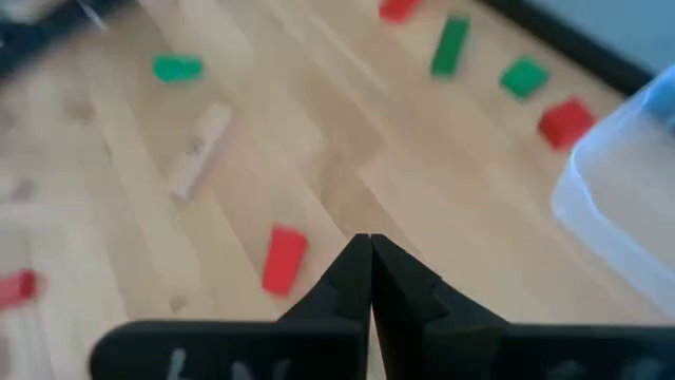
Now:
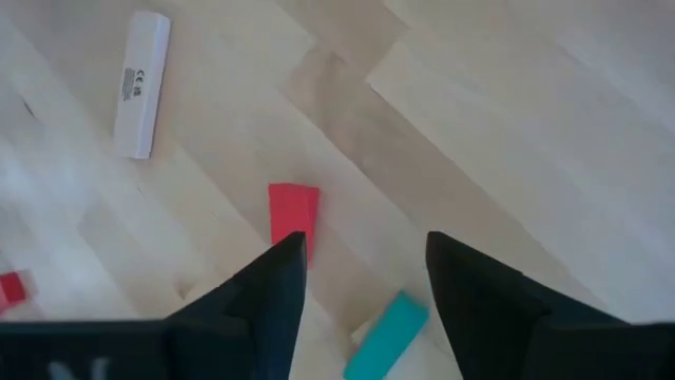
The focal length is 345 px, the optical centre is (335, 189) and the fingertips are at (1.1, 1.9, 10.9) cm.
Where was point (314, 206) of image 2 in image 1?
[302, 252]
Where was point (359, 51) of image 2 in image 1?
[354, 152]
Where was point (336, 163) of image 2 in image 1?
[325, 223]
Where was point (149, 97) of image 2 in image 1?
[204, 157]
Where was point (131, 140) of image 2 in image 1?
[183, 180]
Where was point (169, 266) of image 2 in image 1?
[171, 282]
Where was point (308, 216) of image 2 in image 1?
[296, 258]
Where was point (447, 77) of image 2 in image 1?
[410, 179]
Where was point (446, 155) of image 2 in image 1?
[402, 229]
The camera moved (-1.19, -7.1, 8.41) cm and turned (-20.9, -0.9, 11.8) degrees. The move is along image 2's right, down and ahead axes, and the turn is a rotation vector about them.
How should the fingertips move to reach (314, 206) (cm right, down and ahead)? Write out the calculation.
Match in image 1: (302, 252)
Lens distortion: small
With the camera's turn undone = (302, 252) rotated by (20.9, 0.9, -11.8) degrees = (308, 131)
Parallax in y = 131 - 206 = -75 px
Pixels from centre = 131 - 189 = -58 px
Depth = (focal length * move down - pixels from centre * move ahead) / parallax = (345 * (-7.1) - (-58) * 8.41) / (-75) = (-2449.5 - (-487.78)) / (-75) = -1961.72 / (-75) = 26.2 cm
Right of the camera = (x - centre x) * depth / focal length = (314 - 335) * 26.2 / 345 = -1.6 cm
Down from the camera = (y - centre y) * depth / focal length = (206 - 189) * 26.2 / 345 = 1.3 cm
From the fingertips = (right, down, depth) - fingertips = (-1.6, 1.3, 26.2) - (1.1, 1.9, 10.9) = (-2.7, -0.6, 15.3) cm
Between the fingers? no
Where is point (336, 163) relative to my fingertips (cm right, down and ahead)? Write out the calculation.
Match in image 1: (325, 223)
Lens distortion: small
With the camera's turn undone = (325, 223) rotated by (20.9, 0.9, -11.8) degrees = (324, 97)
Parallax in y = 97 - 163 = -66 px
Pixels from centre = 97 - 189 = -92 px
Depth = (focal length * move down - pixels from centre * move ahead) / parallax = (345 * (-7.1) - (-92) * 8.41) / (-66) = (-2449.5 - (-773.72)) / (-66) = -1675.78 / (-66) = 25.4 cm
Right of the camera = (x - centre x) * depth / focal length = (336 - 335) * 25.4 / 345 = 0.1 cm
Down from the camera = (y - centre y) * depth / focal length = (163 - 189) * 25.4 / 345 = -1.9 cm
From the fingertips = (right, down, depth) - fingertips = (0.1, -1.9, 25.4) - (1.1, 1.9, 10.9) = (-1.0, -3.8, 14.5) cm
Between the fingers? no
